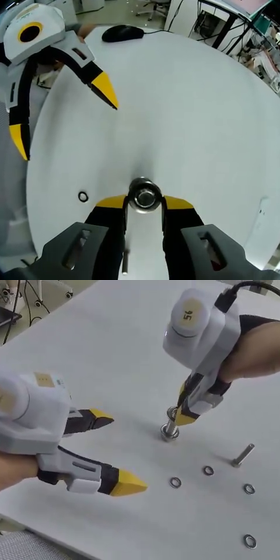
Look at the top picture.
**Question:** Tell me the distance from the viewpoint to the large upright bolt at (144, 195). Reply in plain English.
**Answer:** Close to 12.2 cm.

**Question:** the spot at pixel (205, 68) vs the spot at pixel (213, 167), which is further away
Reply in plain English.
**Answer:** The spot at pixel (205, 68) is deeper.

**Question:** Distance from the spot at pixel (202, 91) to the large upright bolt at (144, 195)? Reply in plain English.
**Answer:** Close to 22.4 cm.

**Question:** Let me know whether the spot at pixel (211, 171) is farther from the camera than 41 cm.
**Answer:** Nope

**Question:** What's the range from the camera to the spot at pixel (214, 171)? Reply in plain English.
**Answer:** Roughly 19.0 cm from the viewpoint.

